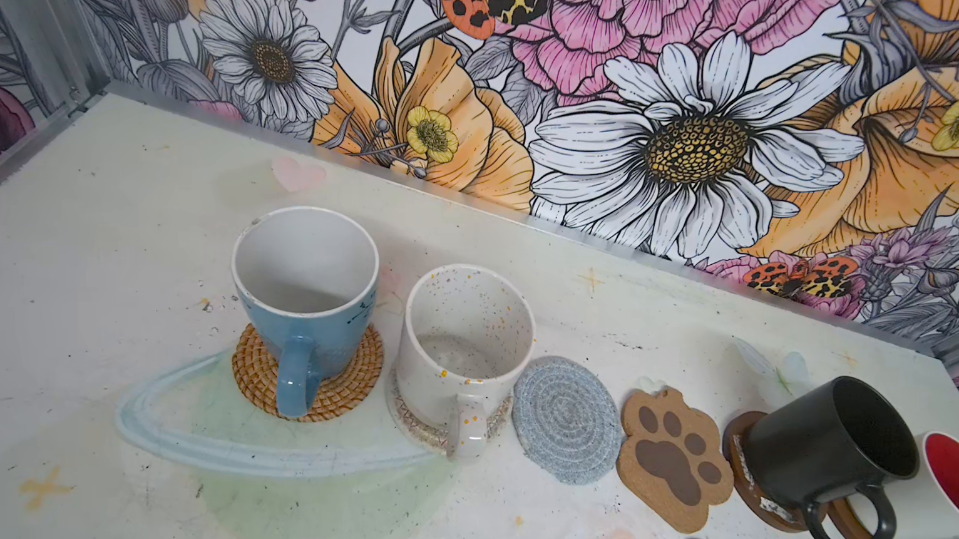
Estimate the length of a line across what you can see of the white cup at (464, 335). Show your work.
Actual size ≈ 11.3 cm
Opposite edges: (422, 420), (496, 273)
Size in the image = sqrt((496 - 422)^2 + (420 - 273)^2) = 165 px
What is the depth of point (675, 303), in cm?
51.3
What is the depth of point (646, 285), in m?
0.517
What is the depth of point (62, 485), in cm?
25.2
